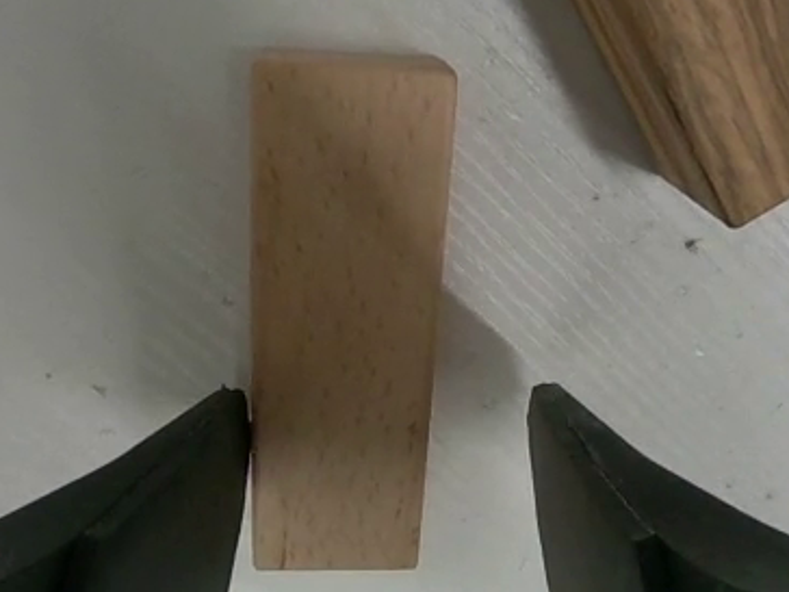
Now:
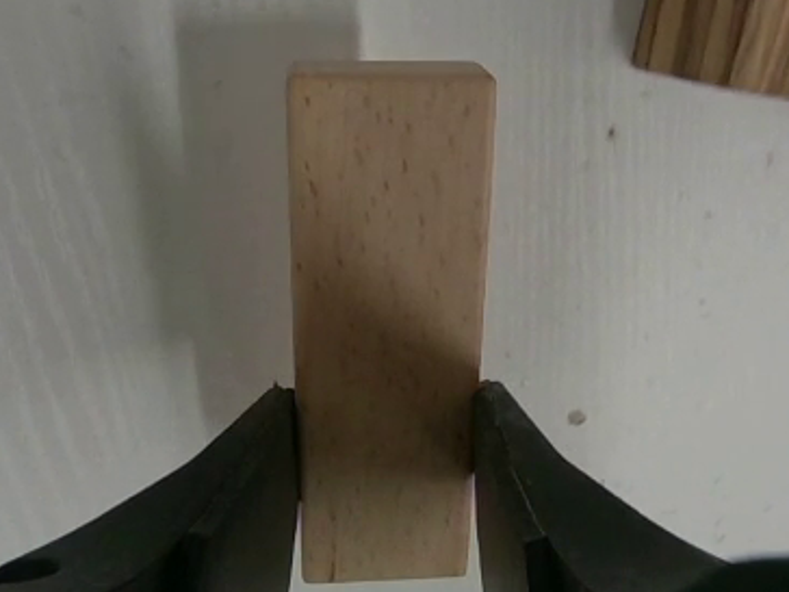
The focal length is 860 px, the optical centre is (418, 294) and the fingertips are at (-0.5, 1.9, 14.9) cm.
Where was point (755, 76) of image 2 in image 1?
[764, 193]
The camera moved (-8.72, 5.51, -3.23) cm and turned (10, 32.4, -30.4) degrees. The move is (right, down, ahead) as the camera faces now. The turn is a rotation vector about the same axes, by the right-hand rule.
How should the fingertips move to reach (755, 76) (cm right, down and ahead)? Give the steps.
Match in image 1: (764, 193)
Lens distortion: small
Without the rotation = (764, 193) rotated by (-10, -32.4, 30.4) degrees = (244, 396)
Disparity in x = 244 - 755 = -511 px
Pixels from centre = 244 - 418 = -174 px
Depth = (focal length * move right - pixels from centre * move ahead) / disparity = (860 * (-8.72) - (-174) * (-3.23)) / (-511) = (-7499.2 - 562.02) / (-511) = -8061.22 / (-511) = 15.8 cm
Right of the camera = (x - centre x) * depth / focal length = (755 - 418) * 15.8 / 860 = 6.2 cm
Down from the camera = (y - centre y) * depth / focal length = (76 - 294) * 15.8 / 860 = -4.0 cm
From the fingertips = (right, down, depth) - fingertips = (6.2, -4.0, 15.8) - (-0.5, 1.9, 14.9) = (6.7, -5.9, 0.9) cm
Between the fingers? no
